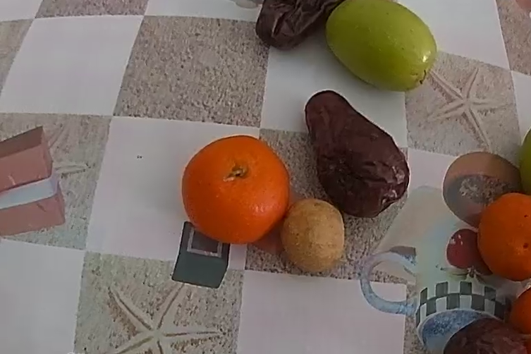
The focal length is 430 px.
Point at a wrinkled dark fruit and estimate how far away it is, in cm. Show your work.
Location: (361, 166)
Edges: (317, 174), (382, 130)
Span in pixels = sqrt((382 - 317)^2 + (174 - 130)^2) = 78 px
Actual span: about 3.0 cm
Depth = focal length * actual span / span in pixels = 430 * 3.0 / 78 = 16.5 cm
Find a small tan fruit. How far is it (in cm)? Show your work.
Location: (314, 223)
Edges: (312, 199), (312, 271)
Span in pixels = 271 - 199 = 72 px
Actual span: about 2.6 cm
Depth = focal length * actual span / span in pixels = 430 * 2.6 / 72 = 15.5 cm
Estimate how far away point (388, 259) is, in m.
0.175
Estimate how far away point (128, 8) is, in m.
0.196
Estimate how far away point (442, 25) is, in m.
0.208
